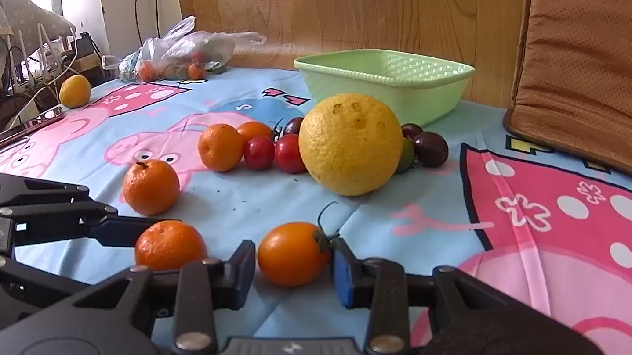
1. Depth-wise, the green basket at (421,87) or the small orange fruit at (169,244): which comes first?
The small orange fruit.
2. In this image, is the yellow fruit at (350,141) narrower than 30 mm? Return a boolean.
False
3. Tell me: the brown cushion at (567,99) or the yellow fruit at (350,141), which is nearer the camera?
The yellow fruit.
